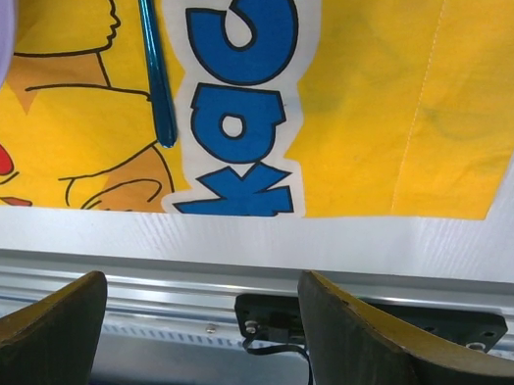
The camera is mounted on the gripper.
With +z pointing forward from the camera, does the rail at pixel (192, 280) have the greater z coordinate compared with the spoon at pixel (154, 73)? Yes
Consider two claims. First: the spoon at pixel (154, 73) is farther from the lens than the rail at pixel (192, 280). Second: the rail at pixel (192, 280) is farther from the lens than the spoon at pixel (154, 73). Which one is correct, the first claim or the second claim? The second claim
Sweeping a ruler's edge top-to-bottom across the picture, which object does it meet first, the rail at pixel (192, 280) or the spoon at pixel (154, 73)? The spoon
